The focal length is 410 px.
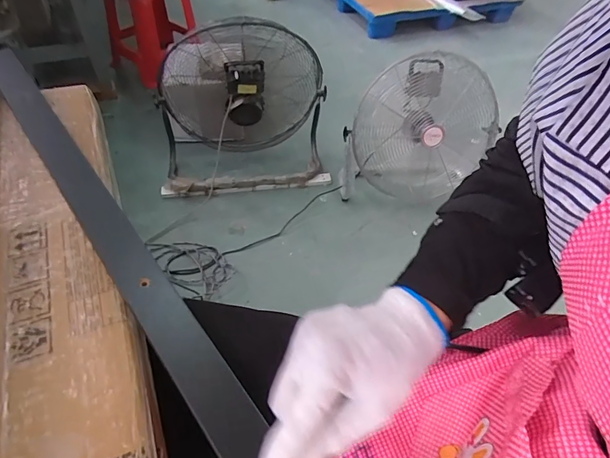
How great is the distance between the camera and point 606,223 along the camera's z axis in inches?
7.77

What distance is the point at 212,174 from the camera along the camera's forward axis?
159.7 cm

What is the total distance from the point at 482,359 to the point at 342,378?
0.474 feet

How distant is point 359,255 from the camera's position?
136.3 cm

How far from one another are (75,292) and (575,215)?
0.358m

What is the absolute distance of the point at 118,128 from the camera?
4.910 ft

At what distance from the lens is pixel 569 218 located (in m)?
0.219

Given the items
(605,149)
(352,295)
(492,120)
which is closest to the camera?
(605,149)

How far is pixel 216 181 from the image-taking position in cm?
153.1

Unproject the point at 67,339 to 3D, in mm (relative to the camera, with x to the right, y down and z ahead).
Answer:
(-180, 84, 312)

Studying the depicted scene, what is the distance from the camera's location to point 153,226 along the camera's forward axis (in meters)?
1.510

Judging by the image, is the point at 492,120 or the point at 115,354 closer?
the point at 115,354

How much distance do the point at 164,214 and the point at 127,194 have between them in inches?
5.62

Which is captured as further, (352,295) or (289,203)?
(289,203)

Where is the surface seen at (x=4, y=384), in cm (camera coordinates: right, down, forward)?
(-21.1, 10.9, 28.9)

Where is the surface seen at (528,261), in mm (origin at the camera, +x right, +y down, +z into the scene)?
(173, 25, 319)

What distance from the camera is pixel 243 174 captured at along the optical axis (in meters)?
1.669

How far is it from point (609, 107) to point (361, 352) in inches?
7.21

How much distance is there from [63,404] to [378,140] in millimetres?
1312

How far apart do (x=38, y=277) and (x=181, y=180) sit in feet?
3.977

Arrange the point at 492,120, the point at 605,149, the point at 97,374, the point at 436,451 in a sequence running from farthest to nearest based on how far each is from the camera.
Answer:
the point at 492,120 > the point at 436,451 > the point at 97,374 > the point at 605,149

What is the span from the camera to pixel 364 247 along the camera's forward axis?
1.390 meters

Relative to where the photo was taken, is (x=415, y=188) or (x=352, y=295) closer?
(x=352, y=295)
